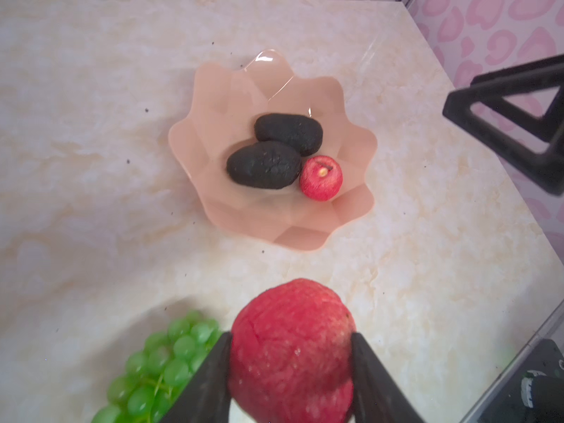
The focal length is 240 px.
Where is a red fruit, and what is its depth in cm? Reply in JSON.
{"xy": [290, 384], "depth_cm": 7.6}
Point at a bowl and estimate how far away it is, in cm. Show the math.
Position in the image: (279, 216)
Edges: (189, 113), (372, 194)
Size in the image = √((372 − 189)² + (194 − 113)²) = 200 px
Actual size ≈ 23.6 cm
Distance from the camera = focal length × actual size ÷ size in the image = 240 × 23.6 ÷ 200 = 28.3 cm
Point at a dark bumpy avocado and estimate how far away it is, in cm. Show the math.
Position in the image: (295, 129)
Edges: (257, 119), (321, 142)
Size in the image = √((321 − 257)² + (142 − 119)²) = 68 px
Actual size ≈ 8.9 cm
Distance from the camera = focal length × actual size ÷ size in the image = 240 × 8.9 ÷ 68 = 31.4 cm
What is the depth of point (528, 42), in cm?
47.4
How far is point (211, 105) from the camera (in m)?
0.291
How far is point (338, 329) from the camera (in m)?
0.087
